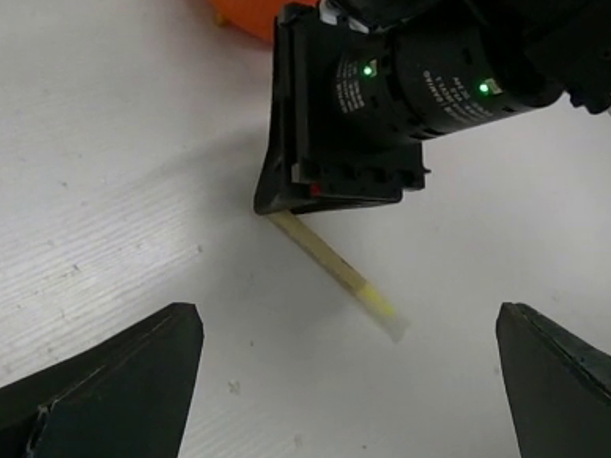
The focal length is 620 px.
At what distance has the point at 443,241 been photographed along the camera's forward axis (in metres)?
0.439

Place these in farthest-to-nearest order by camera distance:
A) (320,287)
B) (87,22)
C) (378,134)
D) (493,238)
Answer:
(493,238), (87,22), (320,287), (378,134)

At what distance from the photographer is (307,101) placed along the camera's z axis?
0.986 feet

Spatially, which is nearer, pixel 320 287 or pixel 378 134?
pixel 378 134

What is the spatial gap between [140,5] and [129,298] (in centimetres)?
21.7

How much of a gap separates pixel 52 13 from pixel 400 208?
26.1 centimetres

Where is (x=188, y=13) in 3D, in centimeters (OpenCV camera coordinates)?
(-8.3, -15.4, 45.5)

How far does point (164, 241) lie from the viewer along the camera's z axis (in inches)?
14.46

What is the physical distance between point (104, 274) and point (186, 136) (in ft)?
0.357

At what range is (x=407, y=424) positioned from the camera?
0.364 meters

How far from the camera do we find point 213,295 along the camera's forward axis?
36.2 cm

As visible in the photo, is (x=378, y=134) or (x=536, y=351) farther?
(x=378, y=134)

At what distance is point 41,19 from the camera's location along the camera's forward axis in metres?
0.409

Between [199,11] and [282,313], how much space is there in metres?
0.234

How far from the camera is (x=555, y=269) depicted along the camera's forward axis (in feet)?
1.528

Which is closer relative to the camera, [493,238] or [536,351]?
[536,351]

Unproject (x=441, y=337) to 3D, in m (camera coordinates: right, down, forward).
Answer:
(0.091, 0.072, 0.401)

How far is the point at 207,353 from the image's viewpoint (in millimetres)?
345

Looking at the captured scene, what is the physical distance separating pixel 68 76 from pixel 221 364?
20.2 centimetres

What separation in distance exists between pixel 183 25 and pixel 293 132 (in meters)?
0.177

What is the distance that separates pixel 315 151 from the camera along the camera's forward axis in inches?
11.82

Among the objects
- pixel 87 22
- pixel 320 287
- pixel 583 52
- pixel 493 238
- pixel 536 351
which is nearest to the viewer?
pixel 536 351

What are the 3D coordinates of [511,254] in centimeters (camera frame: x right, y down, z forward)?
(15.7, 1.9, 45.7)
